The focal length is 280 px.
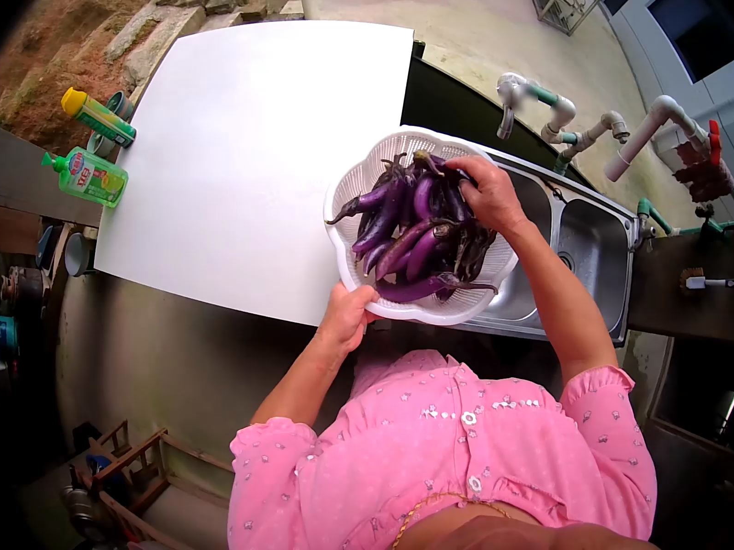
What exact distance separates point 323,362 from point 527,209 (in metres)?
0.58

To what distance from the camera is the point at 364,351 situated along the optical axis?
97.4cm

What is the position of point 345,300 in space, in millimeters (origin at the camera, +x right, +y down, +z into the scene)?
(-27, 31, 349)

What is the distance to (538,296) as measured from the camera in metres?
0.30

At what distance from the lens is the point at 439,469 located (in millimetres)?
177

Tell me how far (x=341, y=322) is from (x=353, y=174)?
0.706 ft

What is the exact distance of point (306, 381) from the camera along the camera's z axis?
0.33 meters

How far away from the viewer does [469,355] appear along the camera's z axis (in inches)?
41.39

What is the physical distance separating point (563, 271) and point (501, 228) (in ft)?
0.30

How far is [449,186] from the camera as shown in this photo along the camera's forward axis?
0.40 m

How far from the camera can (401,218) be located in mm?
414

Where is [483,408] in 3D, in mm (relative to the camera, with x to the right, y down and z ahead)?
(106, 123, 223)

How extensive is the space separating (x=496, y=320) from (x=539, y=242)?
0.34 m

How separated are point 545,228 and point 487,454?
59.8cm

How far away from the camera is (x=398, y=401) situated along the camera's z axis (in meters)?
0.24

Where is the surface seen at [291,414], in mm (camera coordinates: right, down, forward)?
(-96, 175, 316)

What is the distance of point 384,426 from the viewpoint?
0.22 meters
